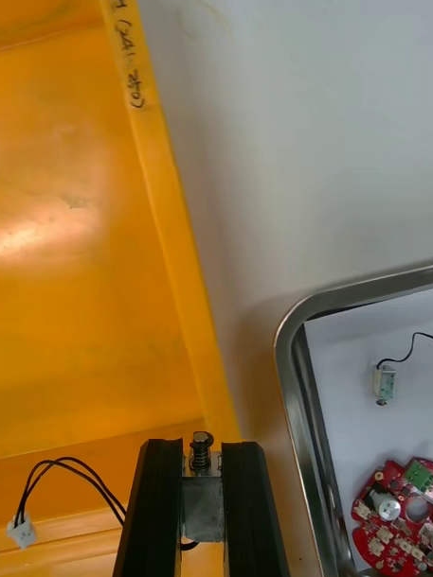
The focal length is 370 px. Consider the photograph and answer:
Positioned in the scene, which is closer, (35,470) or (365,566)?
(35,470)

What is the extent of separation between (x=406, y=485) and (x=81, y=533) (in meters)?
0.227

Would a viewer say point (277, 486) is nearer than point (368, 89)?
No

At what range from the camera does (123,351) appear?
0.259 m

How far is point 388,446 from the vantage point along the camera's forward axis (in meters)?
0.278

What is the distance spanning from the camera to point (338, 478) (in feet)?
0.925

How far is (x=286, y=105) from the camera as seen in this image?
0.232 meters

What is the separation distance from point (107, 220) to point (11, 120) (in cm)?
8.6

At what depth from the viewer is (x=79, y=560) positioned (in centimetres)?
21.7

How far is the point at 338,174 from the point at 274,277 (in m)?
0.079

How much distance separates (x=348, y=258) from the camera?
0.252m

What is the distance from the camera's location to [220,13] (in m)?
0.221

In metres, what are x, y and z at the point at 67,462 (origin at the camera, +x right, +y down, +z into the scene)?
(-0.104, 0.121, 0.258)

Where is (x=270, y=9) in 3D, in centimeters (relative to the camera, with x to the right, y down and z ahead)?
(3.3, -17.0, 22.1)

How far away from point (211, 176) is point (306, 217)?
68 mm

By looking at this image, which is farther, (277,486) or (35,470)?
(277,486)

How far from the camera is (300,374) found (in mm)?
262
